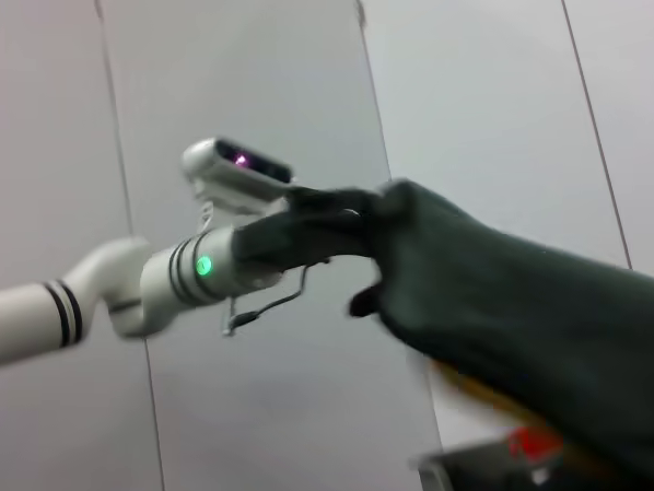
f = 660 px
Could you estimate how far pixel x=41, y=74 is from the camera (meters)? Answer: 0.804 meters
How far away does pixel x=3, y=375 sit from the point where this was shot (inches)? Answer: 28.1 inches
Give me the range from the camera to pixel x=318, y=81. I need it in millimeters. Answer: 967 millimeters
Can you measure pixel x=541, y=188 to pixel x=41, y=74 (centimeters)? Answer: 59.8 centimeters
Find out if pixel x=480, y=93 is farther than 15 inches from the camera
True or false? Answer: true
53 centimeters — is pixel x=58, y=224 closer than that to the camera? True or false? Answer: false
